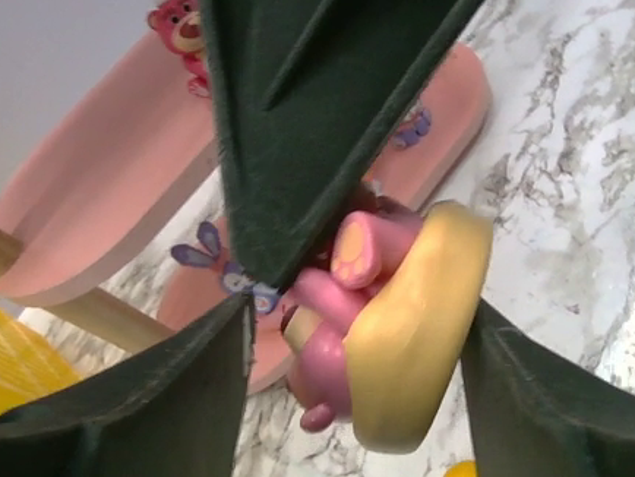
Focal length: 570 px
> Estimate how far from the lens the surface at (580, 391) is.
0.080 m
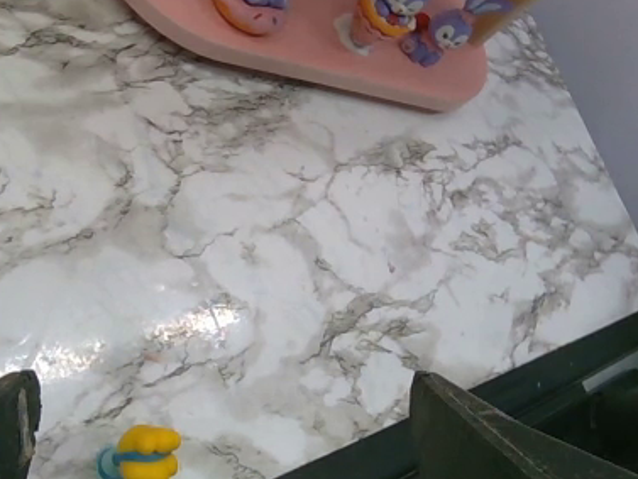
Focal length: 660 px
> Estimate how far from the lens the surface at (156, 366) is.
0.370 m
